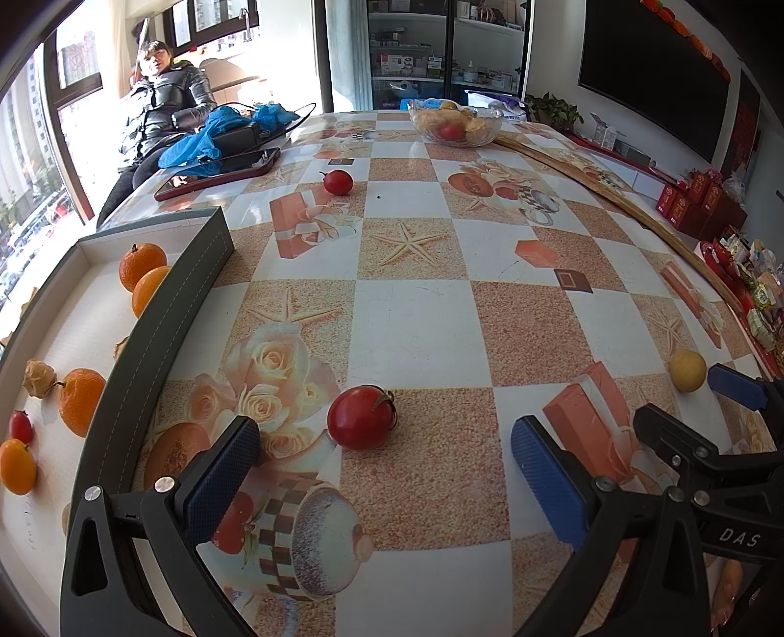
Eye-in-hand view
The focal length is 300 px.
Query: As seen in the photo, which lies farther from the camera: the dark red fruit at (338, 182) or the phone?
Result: phone
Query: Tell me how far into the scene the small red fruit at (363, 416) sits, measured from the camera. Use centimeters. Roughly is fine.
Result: 10
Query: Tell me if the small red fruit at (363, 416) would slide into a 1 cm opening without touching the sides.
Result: No.
